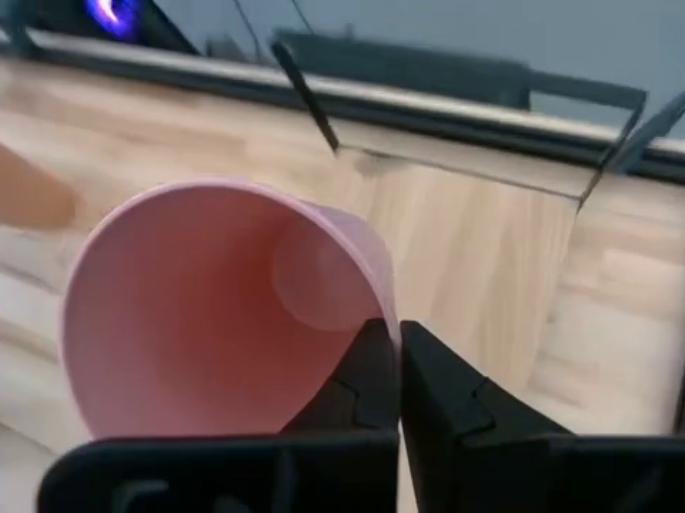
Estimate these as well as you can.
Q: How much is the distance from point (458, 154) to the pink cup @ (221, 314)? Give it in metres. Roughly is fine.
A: 0.31 metres
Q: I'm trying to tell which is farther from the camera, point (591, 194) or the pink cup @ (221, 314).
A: point (591, 194)
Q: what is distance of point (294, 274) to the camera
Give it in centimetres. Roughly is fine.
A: 19 centimetres
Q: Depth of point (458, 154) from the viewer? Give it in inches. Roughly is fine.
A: 16 inches
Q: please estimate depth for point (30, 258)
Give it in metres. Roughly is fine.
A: 0.52 metres
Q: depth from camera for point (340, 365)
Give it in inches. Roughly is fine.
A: 3 inches
